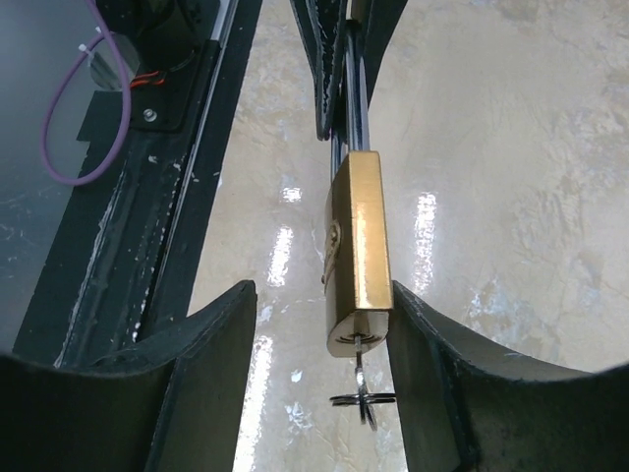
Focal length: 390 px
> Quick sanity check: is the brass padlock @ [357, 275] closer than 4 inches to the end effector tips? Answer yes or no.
yes
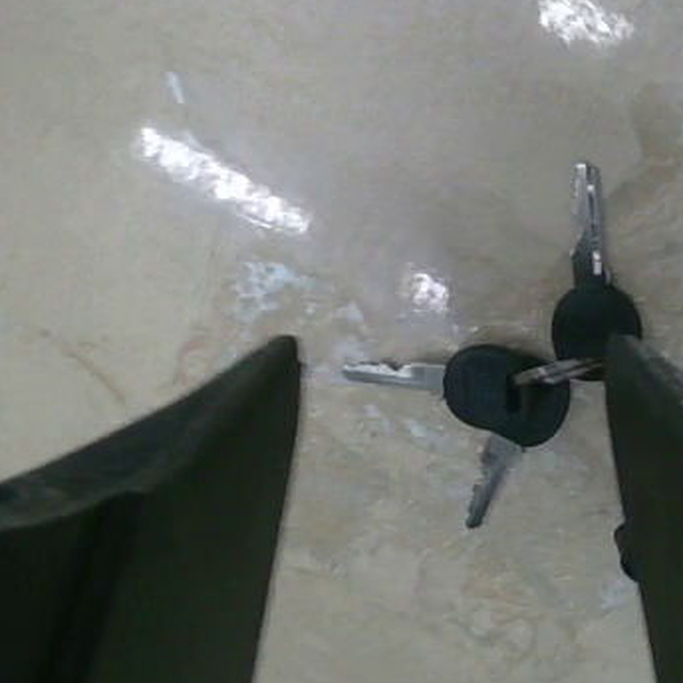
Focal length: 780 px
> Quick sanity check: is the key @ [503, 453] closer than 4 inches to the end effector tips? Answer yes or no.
yes
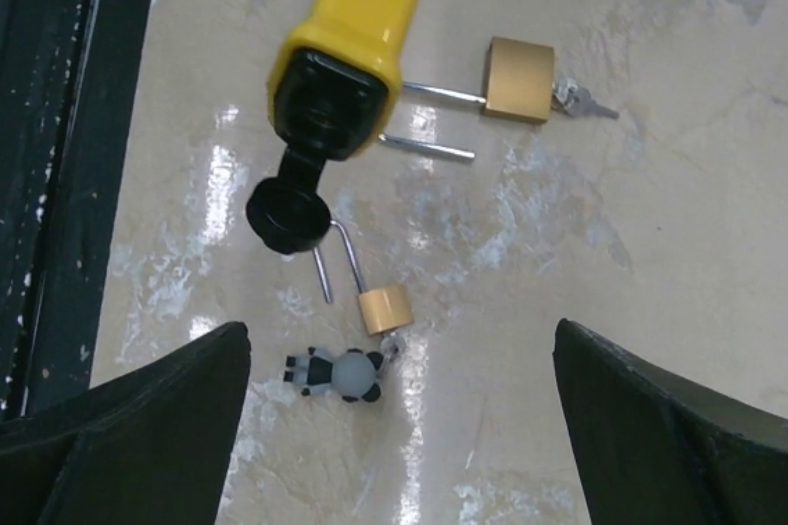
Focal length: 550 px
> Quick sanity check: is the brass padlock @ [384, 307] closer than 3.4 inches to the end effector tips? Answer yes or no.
no
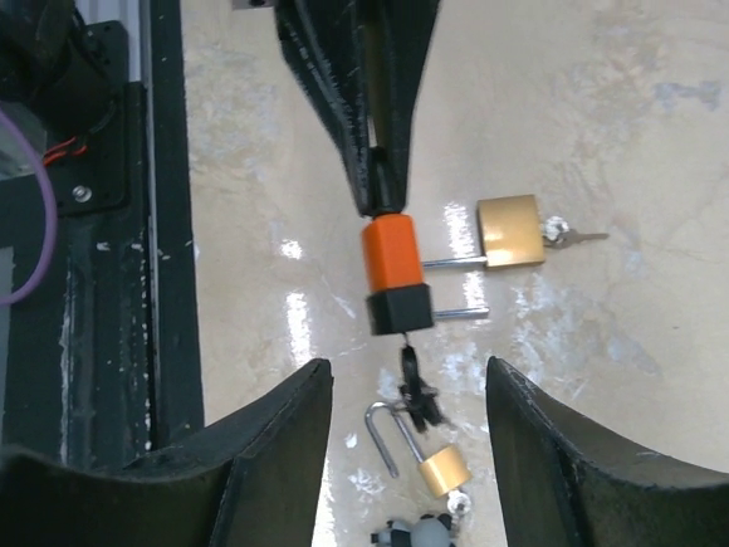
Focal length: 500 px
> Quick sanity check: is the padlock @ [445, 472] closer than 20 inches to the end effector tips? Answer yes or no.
yes
